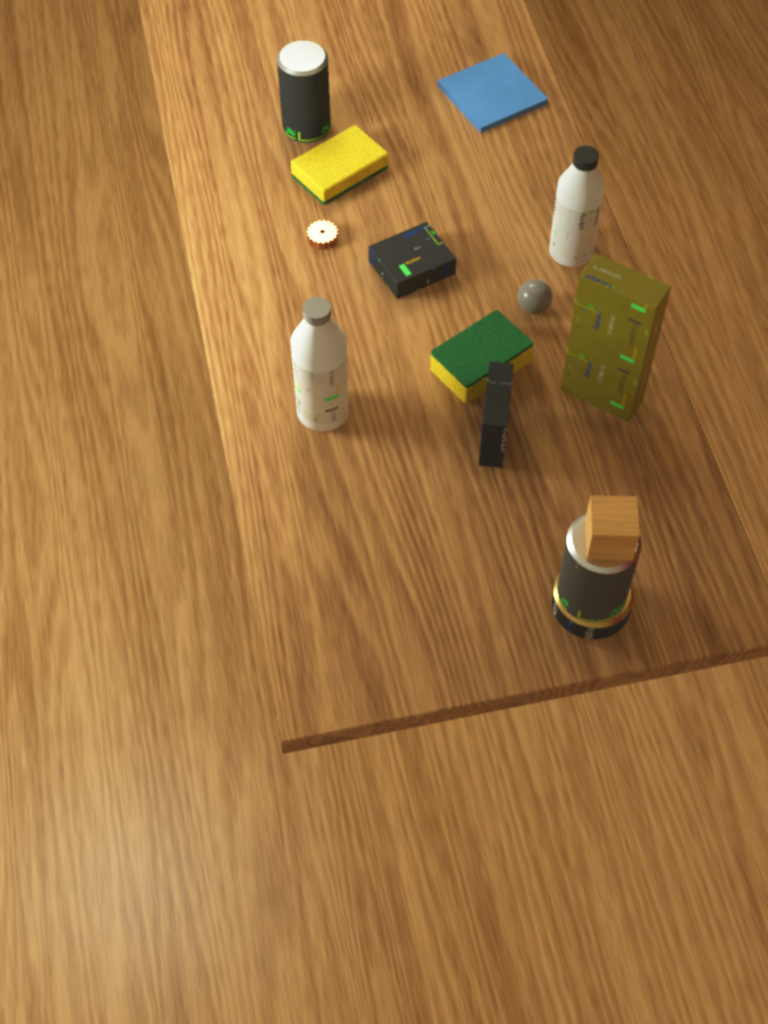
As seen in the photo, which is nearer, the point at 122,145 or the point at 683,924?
the point at 683,924

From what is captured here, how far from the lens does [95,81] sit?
329.1 cm

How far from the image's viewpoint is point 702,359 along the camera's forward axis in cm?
285.0

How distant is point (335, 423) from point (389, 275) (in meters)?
0.22

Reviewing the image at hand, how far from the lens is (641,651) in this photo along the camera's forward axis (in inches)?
59.88

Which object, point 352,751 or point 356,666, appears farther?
point 352,751

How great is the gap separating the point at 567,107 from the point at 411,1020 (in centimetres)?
135.3

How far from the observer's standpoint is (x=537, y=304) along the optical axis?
174.1cm

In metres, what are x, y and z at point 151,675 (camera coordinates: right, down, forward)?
(-0.401, 0.282, 2.478)

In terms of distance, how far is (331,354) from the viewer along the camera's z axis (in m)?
1.57

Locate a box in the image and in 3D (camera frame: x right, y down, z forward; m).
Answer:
(412, 260), at (0.035, -0.312, 1.781)

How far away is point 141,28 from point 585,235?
1.99m

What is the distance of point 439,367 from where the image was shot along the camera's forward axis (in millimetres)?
1699

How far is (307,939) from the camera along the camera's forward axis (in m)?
2.23

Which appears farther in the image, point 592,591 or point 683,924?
point 683,924

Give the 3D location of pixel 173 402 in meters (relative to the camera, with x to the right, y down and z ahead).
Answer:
(-0.410, -0.213, 2.795)

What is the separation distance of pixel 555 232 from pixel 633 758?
0.99 m

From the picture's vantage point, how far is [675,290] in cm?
294.7
